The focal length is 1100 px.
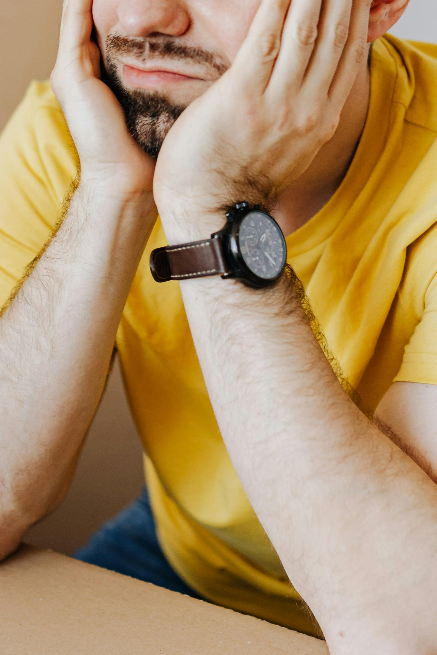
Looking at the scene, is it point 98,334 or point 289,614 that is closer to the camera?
point 98,334

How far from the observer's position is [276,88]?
79 centimetres

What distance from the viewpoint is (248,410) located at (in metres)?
0.75

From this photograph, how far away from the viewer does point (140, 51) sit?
85 cm

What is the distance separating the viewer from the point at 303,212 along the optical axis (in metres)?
0.96

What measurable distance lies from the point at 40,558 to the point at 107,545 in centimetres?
35

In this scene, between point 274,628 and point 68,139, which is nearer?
point 274,628

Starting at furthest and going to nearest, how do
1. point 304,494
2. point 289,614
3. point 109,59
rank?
1. point 289,614
2. point 109,59
3. point 304,494

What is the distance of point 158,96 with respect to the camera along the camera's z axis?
0.85 meters

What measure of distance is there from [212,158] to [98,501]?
798mm

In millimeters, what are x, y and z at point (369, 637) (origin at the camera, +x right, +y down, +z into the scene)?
(88, 180, 685)

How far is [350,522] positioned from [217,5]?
39cm

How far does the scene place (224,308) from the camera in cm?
77

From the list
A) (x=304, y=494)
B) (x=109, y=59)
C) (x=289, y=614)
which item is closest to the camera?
(x=304, y=494)

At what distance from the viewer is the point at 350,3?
32.2 inches

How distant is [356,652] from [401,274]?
0.32 metres

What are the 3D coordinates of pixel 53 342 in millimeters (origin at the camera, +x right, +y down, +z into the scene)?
(-125, 11, 836)

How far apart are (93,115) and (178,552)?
0.48 m

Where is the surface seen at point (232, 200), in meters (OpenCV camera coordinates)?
(0.01, -0.09, 0.80)

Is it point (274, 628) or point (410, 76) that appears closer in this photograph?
point (274, 628)

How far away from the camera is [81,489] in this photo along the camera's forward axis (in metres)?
1.46

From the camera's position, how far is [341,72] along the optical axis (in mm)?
830

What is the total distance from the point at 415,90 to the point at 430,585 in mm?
441
